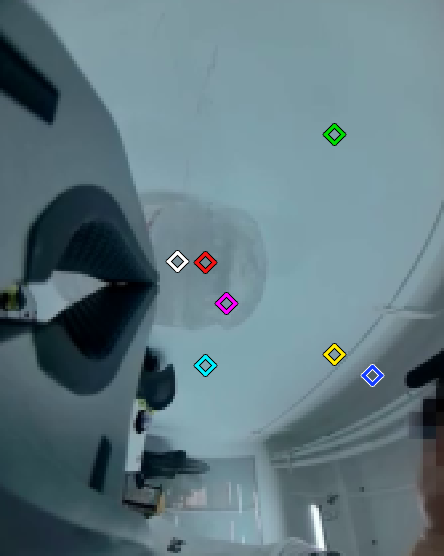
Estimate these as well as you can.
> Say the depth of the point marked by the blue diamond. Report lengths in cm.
110.7 cm
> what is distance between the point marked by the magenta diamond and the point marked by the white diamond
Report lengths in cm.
10.8 cm
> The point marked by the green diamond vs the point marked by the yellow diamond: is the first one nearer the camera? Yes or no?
yes
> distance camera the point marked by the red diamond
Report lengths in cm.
26.9 cm
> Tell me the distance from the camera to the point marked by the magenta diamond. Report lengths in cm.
29.4 cm
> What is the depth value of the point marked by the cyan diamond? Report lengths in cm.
88.6 cm
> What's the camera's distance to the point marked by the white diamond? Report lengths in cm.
26.8 cm
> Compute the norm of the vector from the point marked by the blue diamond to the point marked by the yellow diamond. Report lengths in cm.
85.9 cm
